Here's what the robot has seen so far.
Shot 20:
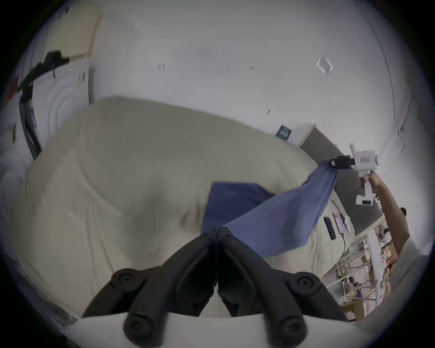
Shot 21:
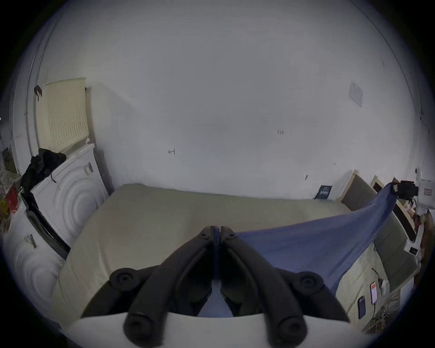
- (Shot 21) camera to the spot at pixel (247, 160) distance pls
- It's about 30.6 in away.
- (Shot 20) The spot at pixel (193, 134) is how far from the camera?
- I'd say 24.4 in.
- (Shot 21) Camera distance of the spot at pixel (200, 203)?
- Roughly 30.8 in from the viewpoint.
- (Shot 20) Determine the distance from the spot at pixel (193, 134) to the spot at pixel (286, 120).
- 40.7 in
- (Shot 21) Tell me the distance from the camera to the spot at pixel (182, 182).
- Somewhere near 34.2 in.
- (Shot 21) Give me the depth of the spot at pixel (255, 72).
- That's 20.5 in.
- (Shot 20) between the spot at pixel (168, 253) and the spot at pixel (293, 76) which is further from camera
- The spot at pixel (293, 76) is farther.
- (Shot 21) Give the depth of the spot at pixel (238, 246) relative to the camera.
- Looks like 3.1 in.
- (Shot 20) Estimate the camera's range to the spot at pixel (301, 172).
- The spot at pixel (301, 172) sits about 31.4 in away.
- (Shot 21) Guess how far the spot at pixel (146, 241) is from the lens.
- Maybe 19.2 in.
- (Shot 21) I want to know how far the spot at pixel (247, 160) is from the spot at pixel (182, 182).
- Just about 18.1 in.
